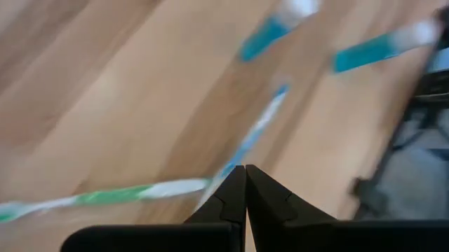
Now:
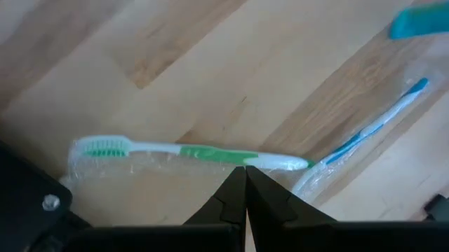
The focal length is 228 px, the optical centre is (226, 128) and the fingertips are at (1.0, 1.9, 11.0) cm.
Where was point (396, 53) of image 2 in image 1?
[254, 72]
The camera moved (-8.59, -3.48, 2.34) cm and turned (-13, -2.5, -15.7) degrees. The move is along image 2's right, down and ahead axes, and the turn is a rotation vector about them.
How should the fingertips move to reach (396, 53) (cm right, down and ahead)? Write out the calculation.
Same point in image 1: (254, 72)
Lens distortion: small
Without the rotation = (254, 72) rotated by (13, 2.5, 15.7) degrees = (290, 25)
Shift in x = 290 - 396 = -106 px
Pixels from centre = 290 - 226 = 64 px
Depth = (focal length * move right - pixels from centre * move ahead) / shift = (228 * (-8.59) - 64 * 2.34) / (-106) = (-1958.52 - 149.76) / (-106) = -2108.28 / (-106) = 19.9 cm
Right of the camera ~ 15.1 cm
Down from the camera ~ -6.6 cm
Offset = (right, down, depth) - fingertips = (15.1, -6.6, 19.9) - (1.0, 1.9, 11.0) = (14.1, -8.5, 8.9) cm
Would the fingertips close on that exact spot? no
